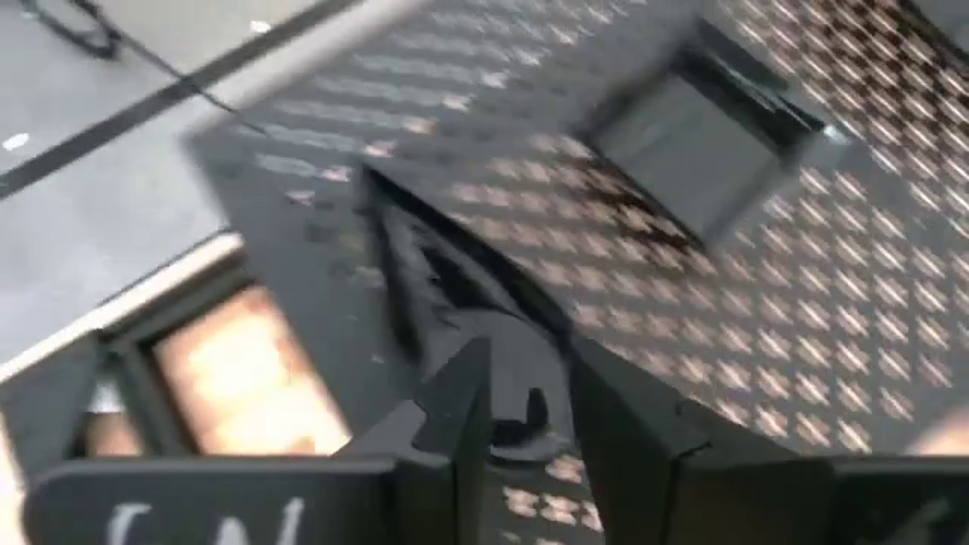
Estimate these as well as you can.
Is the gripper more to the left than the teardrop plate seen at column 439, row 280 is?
nope
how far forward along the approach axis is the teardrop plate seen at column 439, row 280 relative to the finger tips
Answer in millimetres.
46 mm
